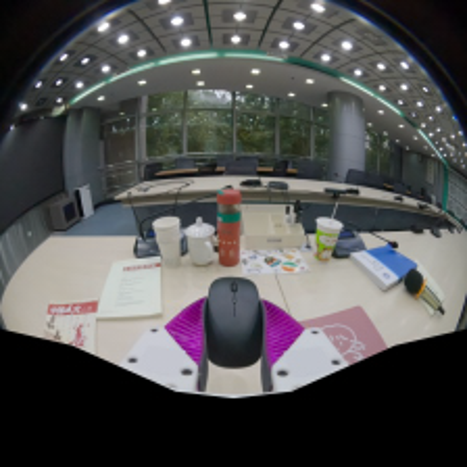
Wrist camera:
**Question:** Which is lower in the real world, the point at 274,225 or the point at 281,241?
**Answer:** the point at 281,241

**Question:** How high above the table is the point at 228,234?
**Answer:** 106 millimeters

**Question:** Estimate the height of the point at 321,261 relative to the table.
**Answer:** 0 millimeters

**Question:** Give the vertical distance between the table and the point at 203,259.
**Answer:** 26 millimeters

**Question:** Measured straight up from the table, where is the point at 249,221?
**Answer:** 76 millimeters

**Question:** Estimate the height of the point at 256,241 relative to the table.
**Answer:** 29 millimeters

